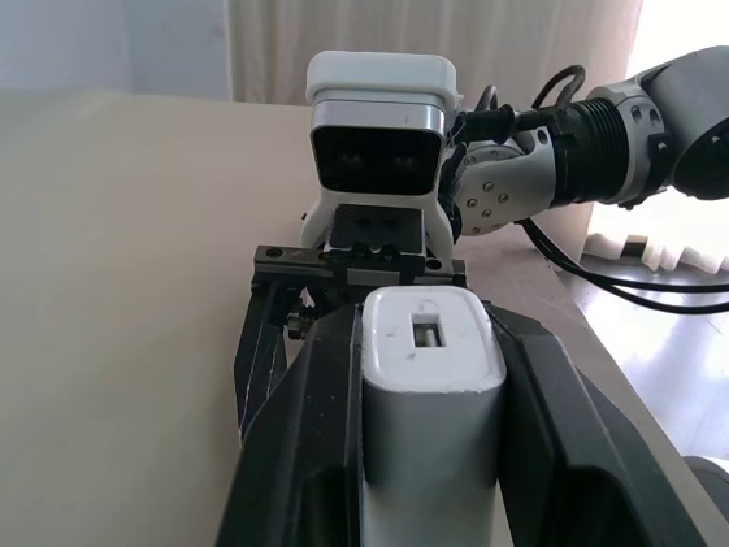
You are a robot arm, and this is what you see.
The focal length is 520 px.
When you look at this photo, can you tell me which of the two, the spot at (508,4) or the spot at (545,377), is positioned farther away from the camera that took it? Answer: the spot at (508,4)
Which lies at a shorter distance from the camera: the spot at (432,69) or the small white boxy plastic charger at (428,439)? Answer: the small white boxy plastic charger at (428,439)
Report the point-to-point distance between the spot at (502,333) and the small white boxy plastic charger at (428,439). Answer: 2.2cm
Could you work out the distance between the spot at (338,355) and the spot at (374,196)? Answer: 12.5cm
